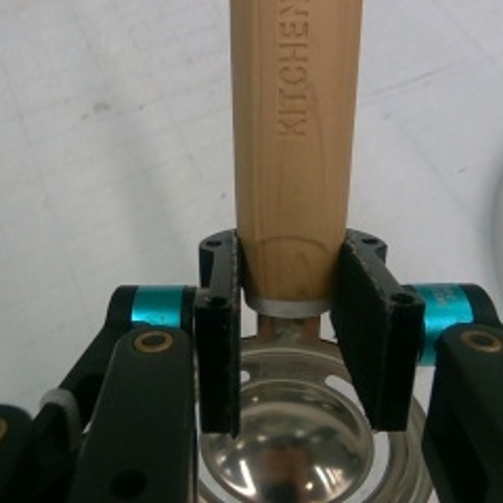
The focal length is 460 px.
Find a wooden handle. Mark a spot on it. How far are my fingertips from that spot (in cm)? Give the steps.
Where the fingertips would meet: at (276, 286), depth: about 11.2 cm
Wooden handle: at (294, 36), depth: about 8.6 cm
Forward = object depth - fingertip depth = 8.6 - 11.2 = -2.6 cm
Right of the fingertips: about 0.1 cm
Down from the fingertips: about -4.9 cm
Distance = sqrt(forward^2 + right^2 + down^2) = sqrt((-2.6)^2 + 0.1^2 + (-4.9)^2) = 5.5 cm
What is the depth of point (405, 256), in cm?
20.2
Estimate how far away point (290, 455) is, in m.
0.091
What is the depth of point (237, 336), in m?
0.079
